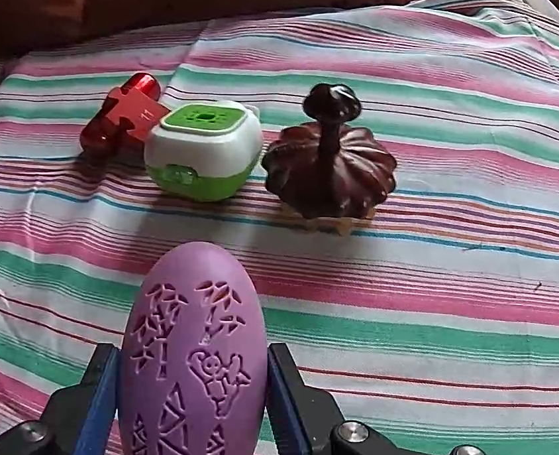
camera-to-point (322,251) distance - 19.2 centimetres
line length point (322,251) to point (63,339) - 12.8 centimetres
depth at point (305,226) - 20.2 centimetres
